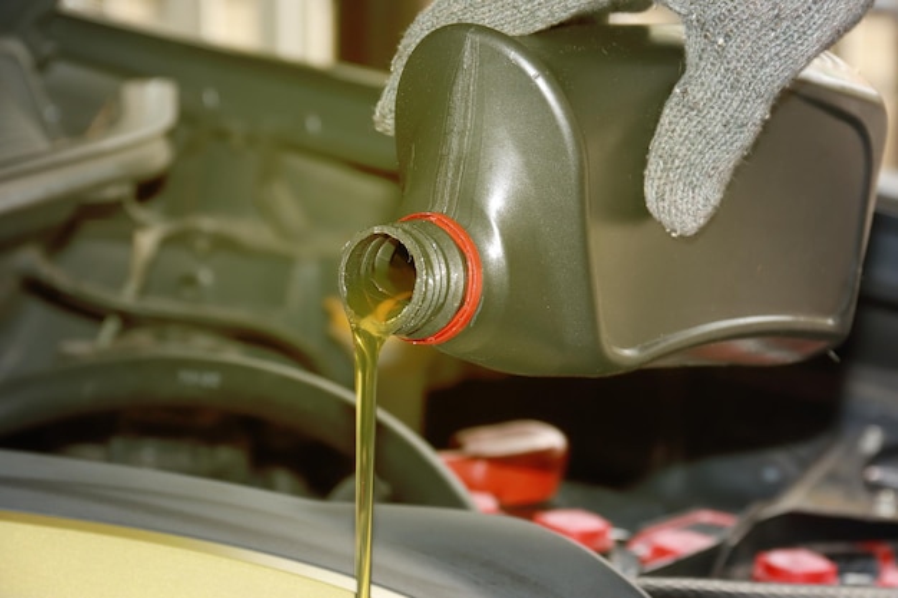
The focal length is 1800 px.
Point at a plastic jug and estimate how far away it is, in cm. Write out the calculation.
Position in the image: (585, 221)
Edge pixels: (353, 238), (865, 230)
Size in pixels = sqrt((865 - 353)^2 + (238 - 230)^2) = 512 px
True size: about 17.5 cm
Depth = focal length * true size / size in pixels = 1800 * 17.5 / 512 = 61.5 cm
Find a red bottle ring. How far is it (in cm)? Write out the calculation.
Position in the image: (469, 273)
Edge pixels: (451, 218), (459, 331)
Size in pixels = sqrt((459 - 451)^2 + (331 - 218)^2) = 113 px
True size: about 3.7 cm
Depth = focal length * true size / size in pixels = 1800 * 3.7 / 113 = 58.9 cm
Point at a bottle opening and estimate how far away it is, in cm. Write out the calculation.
Position in the image: (413, 277)
Edge pixels: (340, 270), (481, 286)
Size in pixels = sqrt((481 - 340)^2 + (286 - 270)^2) = 142 px
True size: about 4.6 cm
Depth = focal length * true size / size in pixels = 1800 * 4.6 / 142 = 58.3 cm
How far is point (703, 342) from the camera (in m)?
0.67
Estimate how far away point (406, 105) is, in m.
0.62
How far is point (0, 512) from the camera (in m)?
0.63
